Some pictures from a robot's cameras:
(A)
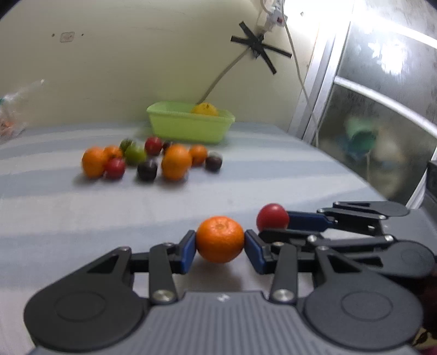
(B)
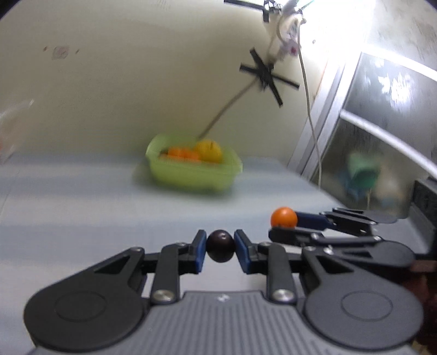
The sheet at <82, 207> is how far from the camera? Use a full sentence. The z-distance from the camera to the sheet at <82, 207> is 22.9 cm.
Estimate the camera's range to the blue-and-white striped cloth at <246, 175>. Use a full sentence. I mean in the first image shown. The depth of the blue-and-white striped cloth at <246, 175> is 31.3 cm.
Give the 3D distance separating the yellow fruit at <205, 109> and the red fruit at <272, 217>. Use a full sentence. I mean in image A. The distance from the yellow fruit at <205, 109> to the red fruit at <272, 217> is 34.5 cm.
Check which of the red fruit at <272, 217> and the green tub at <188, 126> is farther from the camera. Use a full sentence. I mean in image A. Of the red fruit at <272, 217> and the green tub at <188, 126>, the one sitting further away is the green tub.
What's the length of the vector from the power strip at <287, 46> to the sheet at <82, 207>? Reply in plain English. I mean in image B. Straight-line distance, the power strip at <287, 46> to the sheet at <82, 207>: 53.9 cm.
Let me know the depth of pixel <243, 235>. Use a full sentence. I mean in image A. Pixel <243, 235> sits 14.1 cm from the camera.
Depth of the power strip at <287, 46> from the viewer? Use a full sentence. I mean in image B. The distance from the camera to the power strip at <287, 46> comes out to 39.4 cm.
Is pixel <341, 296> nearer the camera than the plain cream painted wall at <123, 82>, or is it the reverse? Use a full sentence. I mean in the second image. Weighing pixel <341, 296> against the plain cream painted wall at <123, 82> for camera distance, the nearer is pixel <341, 296>.
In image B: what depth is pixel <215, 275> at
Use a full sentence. Seen from the camera, pixel <215, 275> lies at a depth of 21.1 cm.
